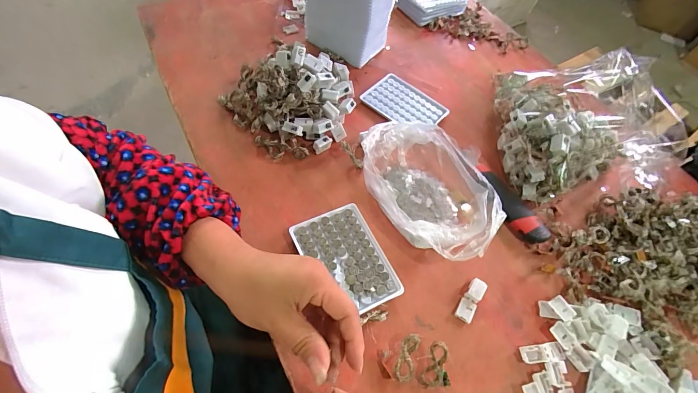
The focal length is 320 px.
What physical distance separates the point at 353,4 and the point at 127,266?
488 mm

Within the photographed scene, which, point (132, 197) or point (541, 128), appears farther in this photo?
point (541, 128)

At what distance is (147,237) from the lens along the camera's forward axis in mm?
269

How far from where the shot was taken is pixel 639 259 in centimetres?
42.2

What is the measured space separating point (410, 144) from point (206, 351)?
364mm

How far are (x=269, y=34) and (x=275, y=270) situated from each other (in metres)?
0.501

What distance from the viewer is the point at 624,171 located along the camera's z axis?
0.522m

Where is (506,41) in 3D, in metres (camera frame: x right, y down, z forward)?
(0.337, -0.332, 0.694)

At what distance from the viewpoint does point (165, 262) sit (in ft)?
0.857

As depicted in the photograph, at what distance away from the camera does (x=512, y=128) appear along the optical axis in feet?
1.653

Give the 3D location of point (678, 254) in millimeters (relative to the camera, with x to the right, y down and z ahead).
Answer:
(418, 73, 412)

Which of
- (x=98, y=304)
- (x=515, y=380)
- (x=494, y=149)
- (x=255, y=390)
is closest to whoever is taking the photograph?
(x=98, y=304)

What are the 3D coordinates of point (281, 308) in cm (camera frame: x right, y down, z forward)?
(-5.1, 8.4, 24.3)

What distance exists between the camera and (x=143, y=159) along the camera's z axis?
310mm

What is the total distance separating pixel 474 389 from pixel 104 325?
0.352 meters

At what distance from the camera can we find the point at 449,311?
0.393 metres

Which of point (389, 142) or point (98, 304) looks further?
point (389, 142)

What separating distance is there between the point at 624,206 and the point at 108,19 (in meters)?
1.889

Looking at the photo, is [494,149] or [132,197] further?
[494,149]

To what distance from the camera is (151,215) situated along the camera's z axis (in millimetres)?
275

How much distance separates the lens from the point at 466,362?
363 mm

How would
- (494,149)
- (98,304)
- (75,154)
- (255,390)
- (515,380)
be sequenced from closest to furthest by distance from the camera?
1. (98,304)
2. (75,154)
3. (515,380)
4. (255,390)
5. (494,149)

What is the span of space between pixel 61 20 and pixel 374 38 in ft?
5.279
